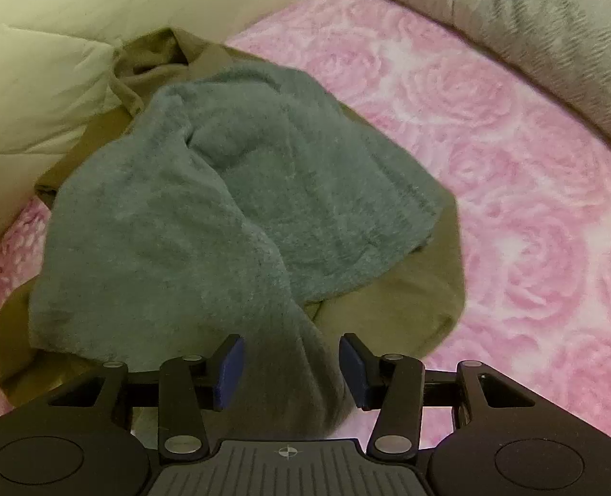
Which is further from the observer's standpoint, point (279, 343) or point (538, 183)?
point (538, 183)

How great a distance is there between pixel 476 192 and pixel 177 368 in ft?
0.907

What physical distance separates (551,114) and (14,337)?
1.999 feet

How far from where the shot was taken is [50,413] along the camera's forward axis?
5.5 centimetres

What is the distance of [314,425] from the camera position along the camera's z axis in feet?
0.660

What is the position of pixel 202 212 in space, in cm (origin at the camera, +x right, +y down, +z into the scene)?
(-6.5, -2.2, 21.7)

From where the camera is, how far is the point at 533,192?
0.270m

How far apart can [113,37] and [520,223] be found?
0.519 m

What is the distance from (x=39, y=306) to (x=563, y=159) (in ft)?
1.672

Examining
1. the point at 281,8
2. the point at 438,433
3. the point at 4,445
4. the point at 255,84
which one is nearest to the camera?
the point at 4,445

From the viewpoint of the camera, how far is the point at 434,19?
0.395 metres

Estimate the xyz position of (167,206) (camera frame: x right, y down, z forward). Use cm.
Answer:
(-9.1, -2.8, 22.3)

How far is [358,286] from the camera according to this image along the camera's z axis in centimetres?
23.6

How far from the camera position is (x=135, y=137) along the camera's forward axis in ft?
0.889

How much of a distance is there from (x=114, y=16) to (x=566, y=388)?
62.6 cm

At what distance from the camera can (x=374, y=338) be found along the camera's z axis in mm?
226

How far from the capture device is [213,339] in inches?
7.79

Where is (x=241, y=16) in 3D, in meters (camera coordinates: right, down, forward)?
(-0.093, -0.363, 0.463)

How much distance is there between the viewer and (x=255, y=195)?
0.795 feet

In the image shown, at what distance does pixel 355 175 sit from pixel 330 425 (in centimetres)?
17.8

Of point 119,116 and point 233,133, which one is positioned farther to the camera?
point 119,116

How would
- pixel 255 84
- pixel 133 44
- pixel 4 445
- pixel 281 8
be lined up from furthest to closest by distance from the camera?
pixel 281 8
pixel 133 44
pixel 255 84
pixel 4 445

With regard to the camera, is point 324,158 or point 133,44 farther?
point 133,44
